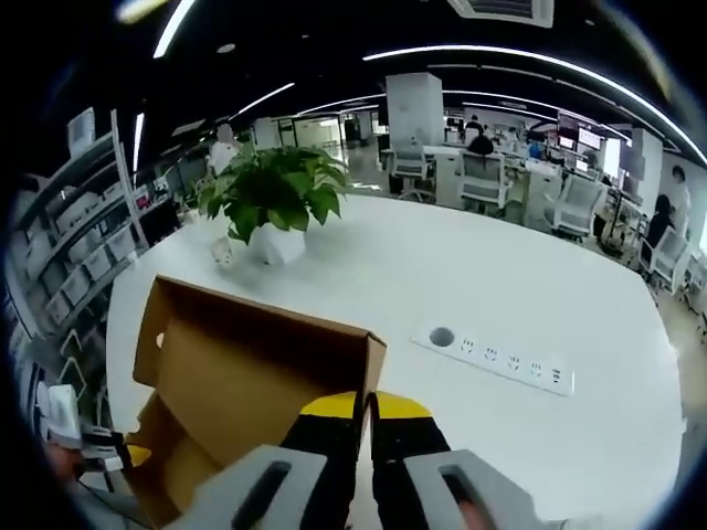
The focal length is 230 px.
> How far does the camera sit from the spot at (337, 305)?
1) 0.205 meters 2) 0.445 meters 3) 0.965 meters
2)
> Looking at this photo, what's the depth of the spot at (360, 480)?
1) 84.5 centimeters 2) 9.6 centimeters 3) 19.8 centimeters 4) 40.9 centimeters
3)
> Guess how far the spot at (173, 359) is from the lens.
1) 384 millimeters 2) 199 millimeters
2)
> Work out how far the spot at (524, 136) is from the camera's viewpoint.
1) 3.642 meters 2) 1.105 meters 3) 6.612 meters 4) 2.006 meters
1)
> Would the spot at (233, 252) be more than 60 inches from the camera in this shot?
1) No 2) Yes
1)
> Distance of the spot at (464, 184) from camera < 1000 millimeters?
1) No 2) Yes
1)
